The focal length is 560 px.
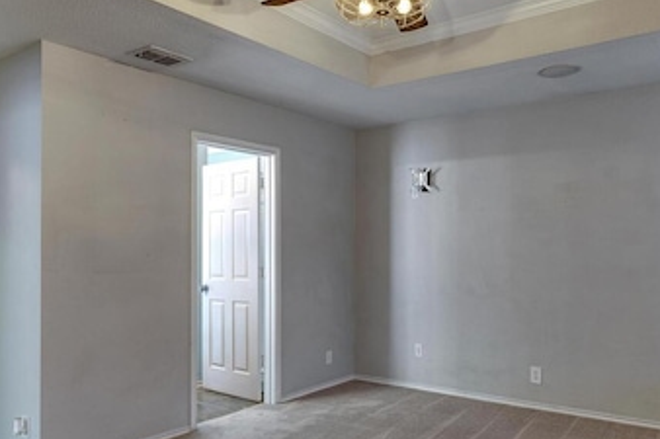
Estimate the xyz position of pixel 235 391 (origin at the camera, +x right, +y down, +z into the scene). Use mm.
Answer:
(-811, 1507, 4890)

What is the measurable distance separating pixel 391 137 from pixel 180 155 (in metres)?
2.09

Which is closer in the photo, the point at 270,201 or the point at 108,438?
the point at 108,438

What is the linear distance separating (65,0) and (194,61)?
0.93 metres

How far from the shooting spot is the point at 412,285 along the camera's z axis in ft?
16.6

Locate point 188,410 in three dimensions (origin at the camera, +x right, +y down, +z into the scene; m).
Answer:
(-0.98, 1.35, 3.95)

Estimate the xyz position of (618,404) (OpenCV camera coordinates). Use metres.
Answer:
(2.11, 1.36, 3.91)

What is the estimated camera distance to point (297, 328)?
485cm

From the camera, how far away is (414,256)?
5.06 meters

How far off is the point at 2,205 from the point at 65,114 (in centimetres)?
73

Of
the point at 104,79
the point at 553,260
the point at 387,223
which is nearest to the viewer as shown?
the point at 104,79

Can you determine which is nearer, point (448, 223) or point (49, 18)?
point (49, 18)

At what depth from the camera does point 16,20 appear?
301 cm

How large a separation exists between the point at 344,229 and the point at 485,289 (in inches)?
58.1

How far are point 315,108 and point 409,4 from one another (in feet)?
7.73

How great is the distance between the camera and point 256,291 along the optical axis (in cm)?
475

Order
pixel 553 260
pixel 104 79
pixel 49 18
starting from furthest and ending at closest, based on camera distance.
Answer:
pixel 553 260 → pixel 104 79 → pixel 49 18

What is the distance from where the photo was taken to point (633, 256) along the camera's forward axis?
3914mm

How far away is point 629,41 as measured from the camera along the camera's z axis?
3103 mm

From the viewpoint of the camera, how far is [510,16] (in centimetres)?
344

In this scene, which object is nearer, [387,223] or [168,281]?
[168,281]

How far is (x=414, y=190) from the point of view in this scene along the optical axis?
200 inches

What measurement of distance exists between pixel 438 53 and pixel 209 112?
170 centimetres
